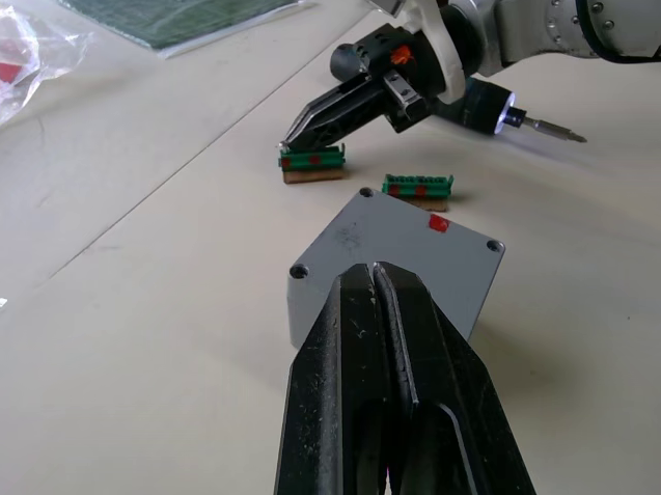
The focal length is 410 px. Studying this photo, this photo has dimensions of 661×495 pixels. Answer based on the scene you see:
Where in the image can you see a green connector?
(311,166)

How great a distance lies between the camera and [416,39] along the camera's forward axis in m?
0.251

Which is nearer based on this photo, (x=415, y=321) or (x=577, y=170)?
(x=415, y=321)

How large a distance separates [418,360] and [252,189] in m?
0.244

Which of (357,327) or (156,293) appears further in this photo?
(156,293)

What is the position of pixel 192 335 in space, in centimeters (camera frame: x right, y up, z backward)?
(-7.1, -4.6, -21.1)

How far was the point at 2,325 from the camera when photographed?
206 mm

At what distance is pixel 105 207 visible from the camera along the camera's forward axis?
0.877ft

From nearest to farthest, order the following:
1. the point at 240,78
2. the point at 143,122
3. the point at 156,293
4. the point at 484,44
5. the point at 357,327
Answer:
1. the point at 357,327
2. the point at 156,293
3. the point at 484,44
4. the point at 143,122
5. the point at 240,78

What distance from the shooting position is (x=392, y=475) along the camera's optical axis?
64 millimetres

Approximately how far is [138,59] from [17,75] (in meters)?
0.104

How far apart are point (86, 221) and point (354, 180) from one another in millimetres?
181

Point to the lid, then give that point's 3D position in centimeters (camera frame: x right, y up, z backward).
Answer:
[404, 241], at (3.4, 0.3, -19.0)

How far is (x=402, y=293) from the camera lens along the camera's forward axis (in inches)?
2.94

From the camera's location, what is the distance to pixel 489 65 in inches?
10.74

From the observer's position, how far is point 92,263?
0.777 ft

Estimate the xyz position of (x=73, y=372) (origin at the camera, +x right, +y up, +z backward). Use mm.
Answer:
(-123, -60, -194)

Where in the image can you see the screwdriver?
[488, 107]

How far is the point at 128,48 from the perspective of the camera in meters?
0.411

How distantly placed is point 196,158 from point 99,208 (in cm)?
7.8
